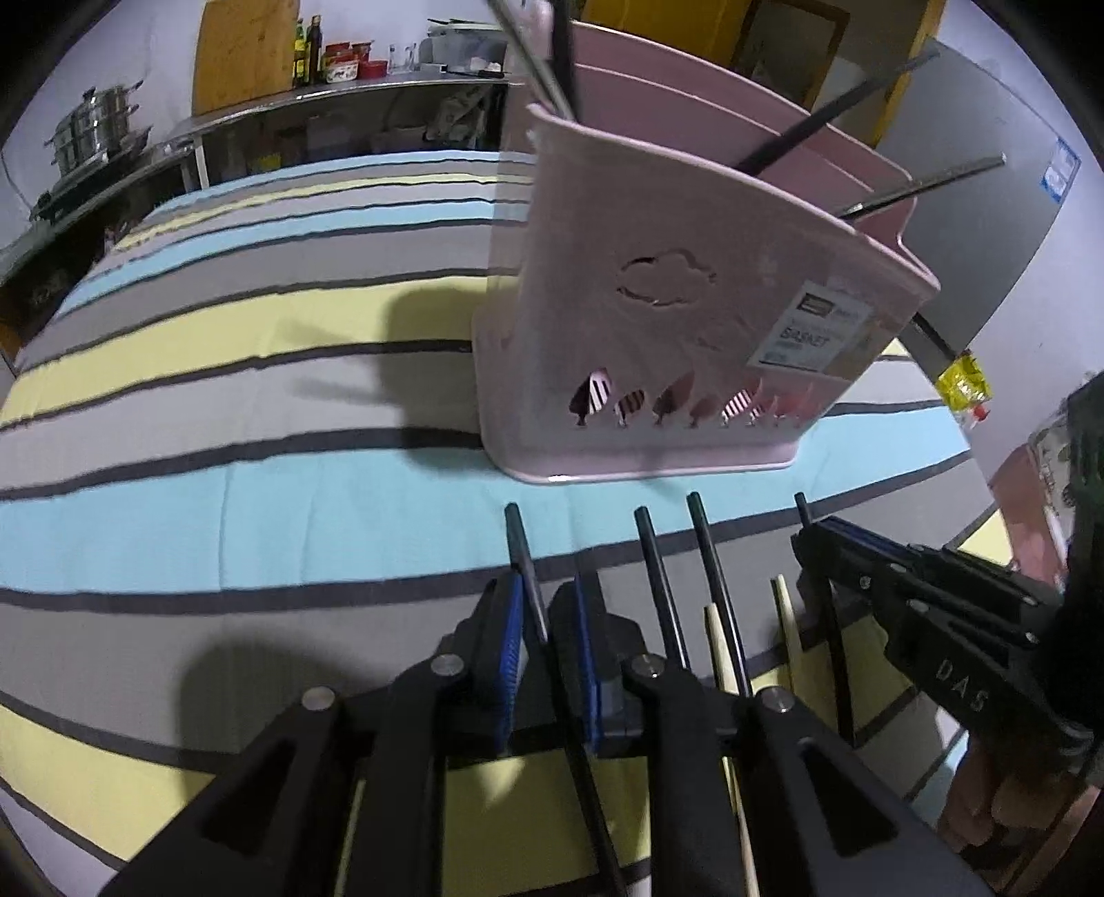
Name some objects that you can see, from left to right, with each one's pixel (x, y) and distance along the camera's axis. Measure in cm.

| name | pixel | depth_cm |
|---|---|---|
| pink plastic basket | [671, 309] | 9.4 |
| black chopstick | [675, 651] | 11.8 |
| black chopstick | [720, 595] | 13.1 |
| light wooden chopstick | [725, 676] | 11.7 |

